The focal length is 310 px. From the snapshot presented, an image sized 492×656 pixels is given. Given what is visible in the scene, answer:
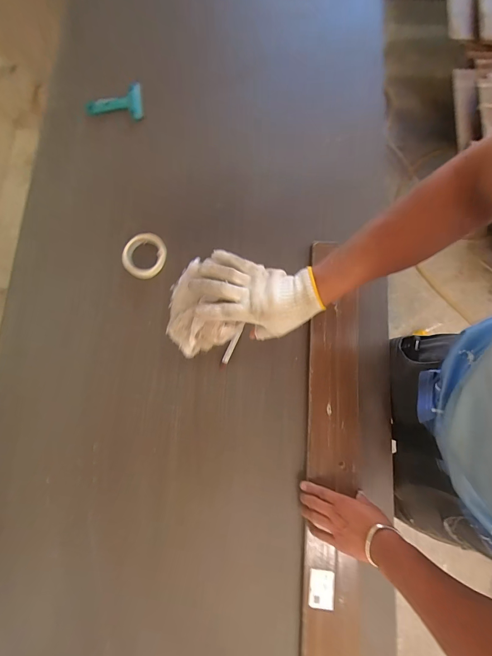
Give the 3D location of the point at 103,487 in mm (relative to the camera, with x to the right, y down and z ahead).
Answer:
(-285, 319, 625)

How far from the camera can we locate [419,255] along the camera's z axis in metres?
0.410

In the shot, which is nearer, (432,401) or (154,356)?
(432,401)

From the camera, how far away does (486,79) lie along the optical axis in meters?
1.073

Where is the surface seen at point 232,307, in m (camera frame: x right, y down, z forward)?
(-0.019, -0.029, 0.452)

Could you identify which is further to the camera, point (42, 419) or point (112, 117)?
point (112, 117)

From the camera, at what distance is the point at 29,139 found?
59.78 inches

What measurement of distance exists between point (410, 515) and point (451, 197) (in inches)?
22.62

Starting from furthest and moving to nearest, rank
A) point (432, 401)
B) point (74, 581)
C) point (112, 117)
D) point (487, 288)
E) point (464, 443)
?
point (487, 288)
point (112, 117)
point (74, 581)
point (432, 401)
point (464, 443)

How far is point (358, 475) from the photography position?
0.638 meters

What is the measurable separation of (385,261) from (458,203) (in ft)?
0.322

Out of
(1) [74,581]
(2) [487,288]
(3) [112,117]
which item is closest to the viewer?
(1) [74,581]

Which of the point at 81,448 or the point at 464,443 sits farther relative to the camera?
the point at 81,448

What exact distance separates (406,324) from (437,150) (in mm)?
837

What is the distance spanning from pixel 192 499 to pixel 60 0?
1536mm

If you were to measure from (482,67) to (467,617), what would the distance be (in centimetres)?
158.7

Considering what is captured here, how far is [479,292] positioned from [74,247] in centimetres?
147.5

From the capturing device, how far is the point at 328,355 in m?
0.635

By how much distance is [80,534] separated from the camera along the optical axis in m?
0.602

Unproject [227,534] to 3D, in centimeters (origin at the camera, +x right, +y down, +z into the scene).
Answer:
(-3.7, 42.0, 63.6)

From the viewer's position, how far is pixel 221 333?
50.5cm

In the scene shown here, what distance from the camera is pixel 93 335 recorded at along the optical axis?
70.3 cm

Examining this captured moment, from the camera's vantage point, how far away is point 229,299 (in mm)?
465
